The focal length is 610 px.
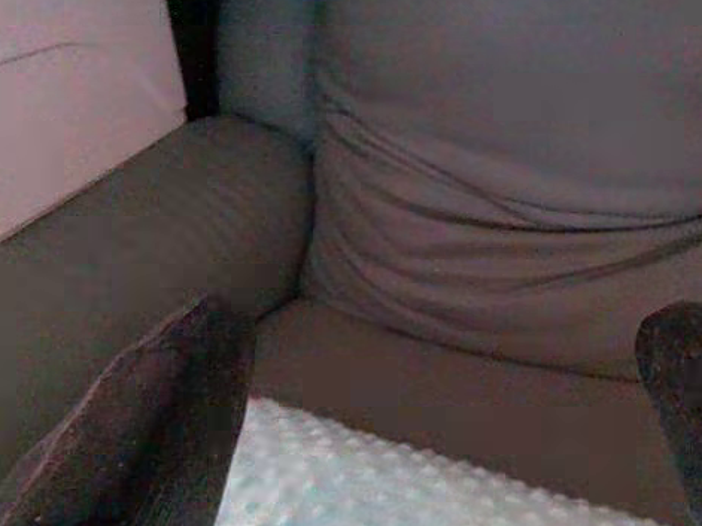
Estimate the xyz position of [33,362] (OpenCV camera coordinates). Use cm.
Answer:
(-22.6, 7.2, 44.6)

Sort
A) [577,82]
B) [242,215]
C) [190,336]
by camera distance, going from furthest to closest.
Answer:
[242,215]
[577,82]
[190,336]

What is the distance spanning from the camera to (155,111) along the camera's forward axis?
0.655 meters

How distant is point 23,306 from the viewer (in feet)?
1.535

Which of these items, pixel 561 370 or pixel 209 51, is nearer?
pixel 561 370

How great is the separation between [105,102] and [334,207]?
0.237 metres

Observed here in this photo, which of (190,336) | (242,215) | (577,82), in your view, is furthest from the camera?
(242,215)

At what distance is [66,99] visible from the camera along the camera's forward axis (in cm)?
54.3

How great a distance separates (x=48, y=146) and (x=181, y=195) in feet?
0.381

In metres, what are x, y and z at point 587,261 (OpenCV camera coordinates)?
(0.215, -0.002, 0.529)

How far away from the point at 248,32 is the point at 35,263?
1.124 feet

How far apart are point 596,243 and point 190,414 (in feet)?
1.682

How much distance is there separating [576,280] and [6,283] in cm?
47.1

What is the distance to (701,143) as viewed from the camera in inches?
18.95

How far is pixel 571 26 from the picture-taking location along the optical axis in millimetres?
470

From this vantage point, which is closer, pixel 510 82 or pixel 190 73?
pixel 510 82

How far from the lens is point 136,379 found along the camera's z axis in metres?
0.072

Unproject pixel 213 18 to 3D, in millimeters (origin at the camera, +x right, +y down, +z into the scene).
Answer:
(-156, -281, 712)

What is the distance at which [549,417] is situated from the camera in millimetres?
506

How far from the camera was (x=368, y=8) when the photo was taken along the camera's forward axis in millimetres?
543

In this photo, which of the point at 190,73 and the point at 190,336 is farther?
the point at 190,73

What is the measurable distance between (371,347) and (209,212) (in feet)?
0.669

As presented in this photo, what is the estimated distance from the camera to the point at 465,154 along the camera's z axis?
0.540 meters
